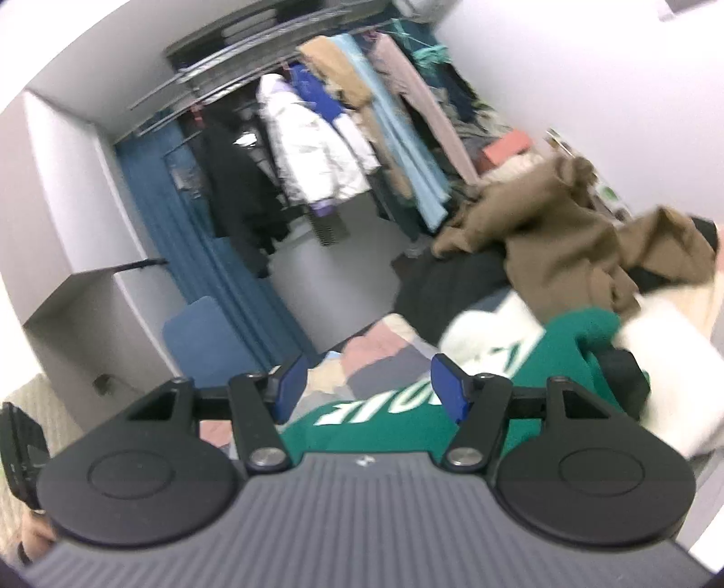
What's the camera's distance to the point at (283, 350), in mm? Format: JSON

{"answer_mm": 2219}

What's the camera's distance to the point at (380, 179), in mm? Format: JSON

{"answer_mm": 1427}

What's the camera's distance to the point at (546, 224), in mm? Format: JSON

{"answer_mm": 469}

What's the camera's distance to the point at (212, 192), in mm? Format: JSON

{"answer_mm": 1346}

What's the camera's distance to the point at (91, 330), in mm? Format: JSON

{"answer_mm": 1275}

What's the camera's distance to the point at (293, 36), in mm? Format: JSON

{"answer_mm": 1482}

